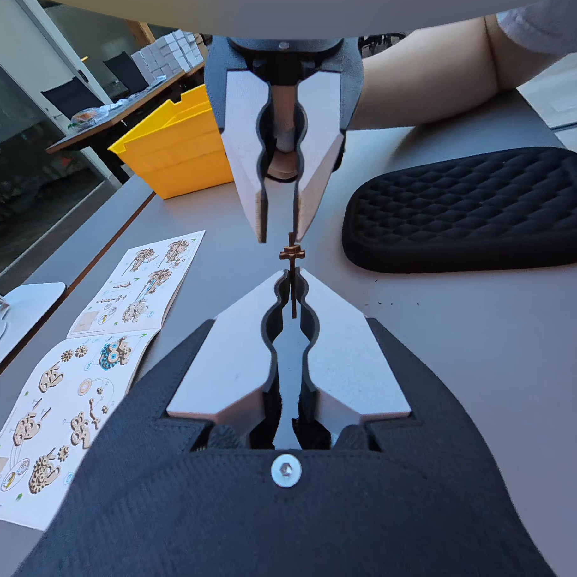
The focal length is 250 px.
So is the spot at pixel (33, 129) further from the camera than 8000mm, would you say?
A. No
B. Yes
A. No
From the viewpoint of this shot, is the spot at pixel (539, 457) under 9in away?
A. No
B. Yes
B. Yes
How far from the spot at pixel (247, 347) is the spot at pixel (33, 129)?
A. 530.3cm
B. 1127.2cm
A. 530.3cm
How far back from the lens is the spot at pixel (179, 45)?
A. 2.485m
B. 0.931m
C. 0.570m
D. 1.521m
A. 2.485m
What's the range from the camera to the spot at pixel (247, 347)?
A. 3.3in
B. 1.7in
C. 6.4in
A. 3.3in
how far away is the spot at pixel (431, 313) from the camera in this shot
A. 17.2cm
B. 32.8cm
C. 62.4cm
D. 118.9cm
A. 17.2cm
